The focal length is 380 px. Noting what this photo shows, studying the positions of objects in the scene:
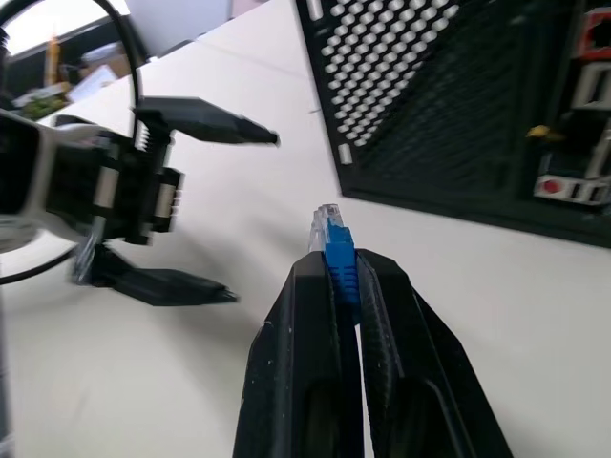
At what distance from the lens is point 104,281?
0.623ft

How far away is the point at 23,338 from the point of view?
0.946ft

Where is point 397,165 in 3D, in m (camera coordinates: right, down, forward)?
(0.066, -0.043, 0.256)

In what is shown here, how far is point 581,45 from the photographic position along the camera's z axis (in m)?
0.161

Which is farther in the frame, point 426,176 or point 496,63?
point 426,176

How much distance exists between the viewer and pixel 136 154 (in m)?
0.192

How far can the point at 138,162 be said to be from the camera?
192mm

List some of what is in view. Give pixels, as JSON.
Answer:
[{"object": "thin light-blue ethernet cable", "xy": [337, 251]}]

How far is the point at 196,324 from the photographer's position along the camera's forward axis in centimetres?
24.9

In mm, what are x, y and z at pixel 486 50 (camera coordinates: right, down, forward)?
(89, -85, 178)

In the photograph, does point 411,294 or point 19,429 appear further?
point 19,429

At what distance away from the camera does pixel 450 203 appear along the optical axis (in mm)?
259

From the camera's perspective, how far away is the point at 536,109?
189mm

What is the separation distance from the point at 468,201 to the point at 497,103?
74mm

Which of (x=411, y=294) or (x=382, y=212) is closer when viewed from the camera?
(x=411, y=294)

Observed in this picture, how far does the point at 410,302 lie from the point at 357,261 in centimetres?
2.1

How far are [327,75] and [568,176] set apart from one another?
0.489 ft

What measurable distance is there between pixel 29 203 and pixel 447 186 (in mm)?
236
